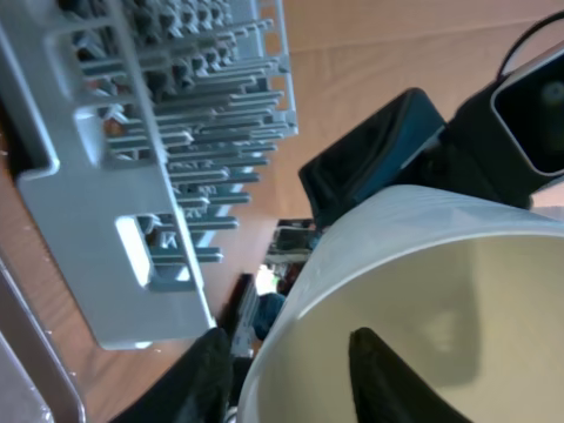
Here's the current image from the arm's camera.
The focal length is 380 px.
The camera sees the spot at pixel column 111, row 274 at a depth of 27.1 centimetres.
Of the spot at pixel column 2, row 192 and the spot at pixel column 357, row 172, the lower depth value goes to the spot at pixel column 357, row 172.
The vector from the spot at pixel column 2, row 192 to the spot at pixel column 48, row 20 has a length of 10.6 centimetres.
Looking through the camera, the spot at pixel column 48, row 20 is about 19.7 centimetres away.
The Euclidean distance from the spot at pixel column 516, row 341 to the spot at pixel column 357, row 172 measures 9.4 centimetres.
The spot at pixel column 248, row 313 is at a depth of 66.1 centimetres.
